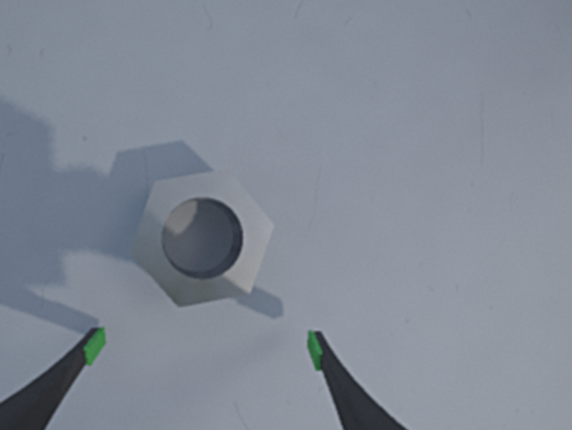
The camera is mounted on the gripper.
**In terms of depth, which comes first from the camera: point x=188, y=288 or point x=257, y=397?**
Point x=188, y=288

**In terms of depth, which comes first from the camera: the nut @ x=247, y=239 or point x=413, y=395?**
The nut @ x=247, y=239

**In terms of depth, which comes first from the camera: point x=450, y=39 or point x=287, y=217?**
Point x=287, y=217

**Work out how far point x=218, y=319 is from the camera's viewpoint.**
14.6 centimetres

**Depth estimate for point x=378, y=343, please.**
16.4 centimetres

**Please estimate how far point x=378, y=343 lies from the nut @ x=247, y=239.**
7.4 centimetres

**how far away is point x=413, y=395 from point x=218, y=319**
9.2 centimetres

